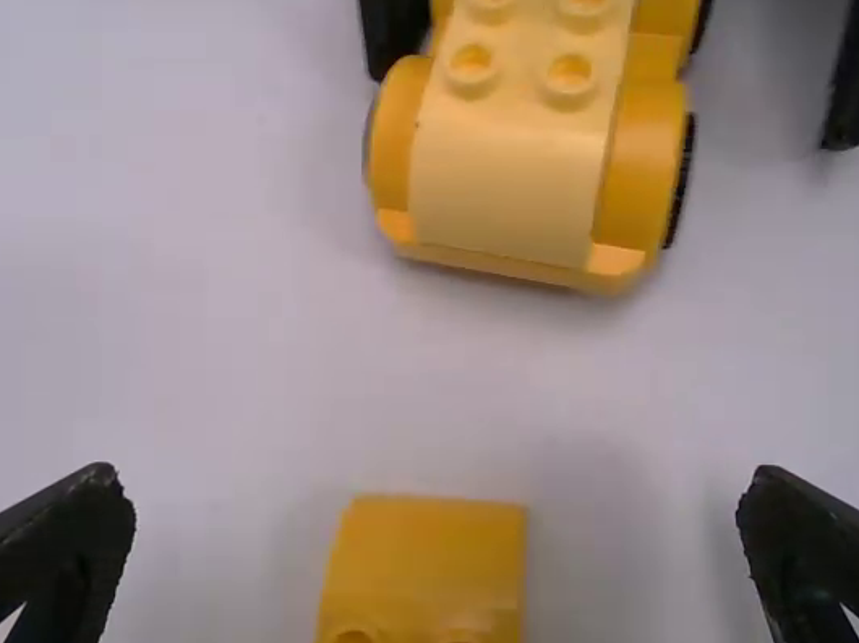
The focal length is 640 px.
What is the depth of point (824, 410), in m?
0.117
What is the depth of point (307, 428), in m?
0.133
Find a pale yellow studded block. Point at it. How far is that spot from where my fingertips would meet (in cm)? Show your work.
Where the fingertips would meet: at (430, 501), depth: about 9.5 cm
Pale yellow studded block: at (516, 119), depth: about 10.5 cm
Forward = object depth - fingertip depth = 10.5 - 9.5 = 1.0 cm
Right of the fingertips: about 1.4 cm
Down from the fingertips: about -6.0 cm
Total distance = sqrt(forward^2 + right^2 + down^2) = sqrt(1.0^2 + 1.4^2 + (-6.0)^2) = 6.2 cm
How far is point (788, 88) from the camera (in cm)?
14.2
